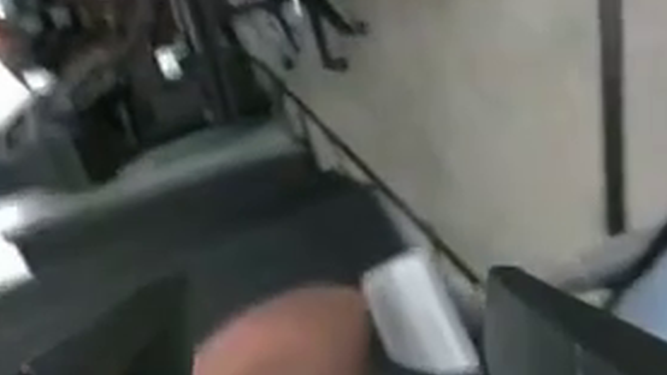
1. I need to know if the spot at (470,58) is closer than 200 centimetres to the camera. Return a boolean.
True
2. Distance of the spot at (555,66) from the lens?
The spot at (555,66) sits about 128.1 centimetres away.
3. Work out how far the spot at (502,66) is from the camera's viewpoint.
The spot at (502,66) sits about 141.9 centimetres away.
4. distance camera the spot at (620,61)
Somewhere near 113.8 centimetres.
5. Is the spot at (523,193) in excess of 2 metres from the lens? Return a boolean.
False
